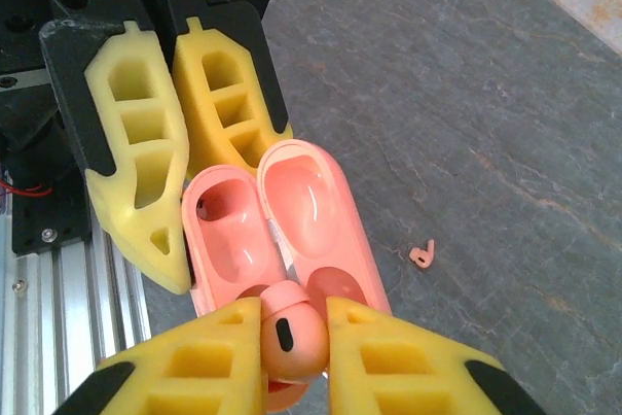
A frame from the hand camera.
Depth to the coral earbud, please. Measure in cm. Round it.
Around 8 cm.
